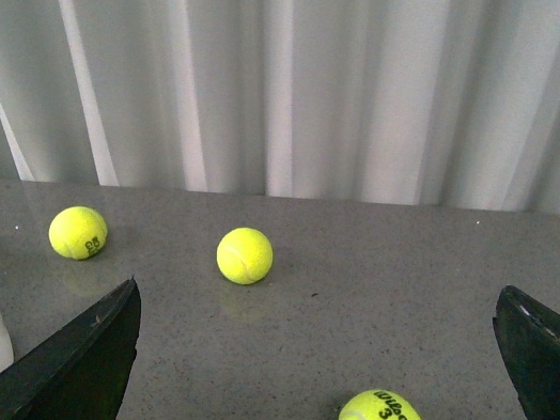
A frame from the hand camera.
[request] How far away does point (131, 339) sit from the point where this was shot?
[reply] 0.095 m
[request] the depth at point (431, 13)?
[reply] 0.542 m
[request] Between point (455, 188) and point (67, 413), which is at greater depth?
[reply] Point (455, 188)
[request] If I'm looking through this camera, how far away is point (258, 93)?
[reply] 0.658 m
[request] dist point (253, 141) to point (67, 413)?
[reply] 0.653 m
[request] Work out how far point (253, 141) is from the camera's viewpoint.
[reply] 0.708 m
